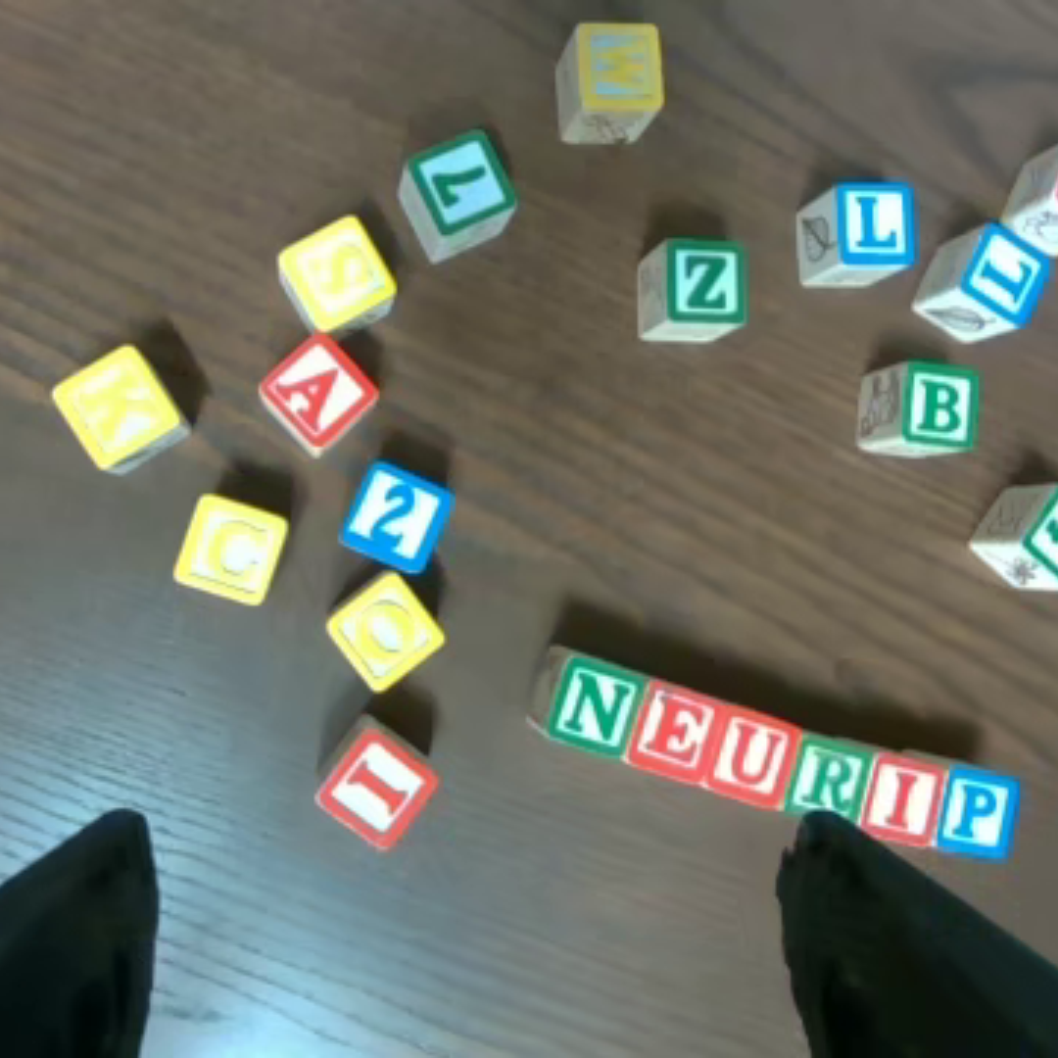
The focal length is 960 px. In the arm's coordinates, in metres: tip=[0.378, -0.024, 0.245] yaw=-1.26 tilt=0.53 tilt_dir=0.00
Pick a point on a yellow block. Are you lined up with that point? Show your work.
Yellow block: at (236, 533)
Spot straight below the gripper: (333, 652)
Error right in the image ≈ -0.033 m
Error up in the image ≈ 0.041 m
Image right, in the arm's axes = (cos(yaw), sin(yaw)) = (cos(-1.26), sin(-1.26)) = (0.306, -0.952)
Image up, in the arm's axes = (-sin(yaw), cos(yaw)) = (0.952, 0.306)
Move = error right * image right + error up * image up = -0.033 * (0.306, -0.952) + 0.041 * (0.952, 0.306) = (0.029, 0.044) m
New position = tip + move = (0.378, -0.024) + (0.029, 0.044) = (0.407, 0.020) m
Distance to move = sqrt(0.029^2 + 0.044^2) = 0.053 m
Lined up (within 0.02 m)? 0.053 >= 0.02, so no
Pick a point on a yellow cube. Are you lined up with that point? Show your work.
Yellow cube: at (386, 633)
Spot straight below the gripper: (333, 652)
Error right in the image ≈ 0.016 m
Error up in the image ≈ 0.008 m
Image right, in the arm's axes = (cos(yaw), sin(yaw)) = (cos(-1.26), sin(-1.26)) = (0.306, -0.952)
Image up, in the arm's axes = (-sin(yaw), cos(yaw)) = (0.952, 0.306)
Move = error right * image right + error up * image up = 0.016 * (0.306, -0.952) + 0.008 * (0.952, 0.306) = (0.013, -0.013) m
New position = tip + move = (0.378, -0.024) + (0.013, -0.013) = (0.391, -0.037) m
Distance to move = sqrt(0.013^2 + (-0.013)^2) = 0.018 m
Lined up (within 0.02 m)? 0.018 < 0.02, so yes
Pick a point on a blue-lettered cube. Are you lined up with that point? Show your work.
Blue-lettered cube: at (856, 239)
Spot straight below the gripper: (333, 652)
Error right in the image ≈ 0.184 m
Error up in the image ≈ 0.152 m
Image right, in the arm's axes = (cos(yaw), sin(yaw)) = (cos(-1.26), sin(-1.26)) = (0.306, -0.952)
Image up, in the arm's axes = (-sin(yaw), cos(yaw)) = (0.952, 0.306)
Move = error right * image right + error up * image up = 0.184 * (0.306, -0.952) + 0.152 * (0.952, 0.306) = (0.201, -0.129) m
New position = tip + move = (0.378, -0.024) + (0.201, -0.129) = (0.579, -0.153) m
Distance to move = sqrt(0.201^2 + (-0.129)^2) = 0.239 m
Lined up (within 0.02 m)? 0.239 >= 0.02, so no
